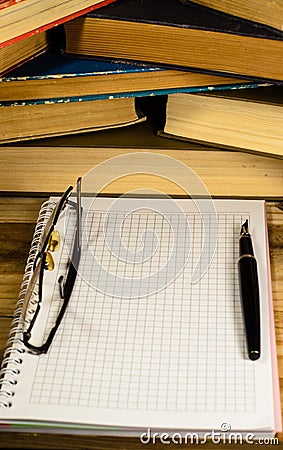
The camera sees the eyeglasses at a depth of 30 inches.
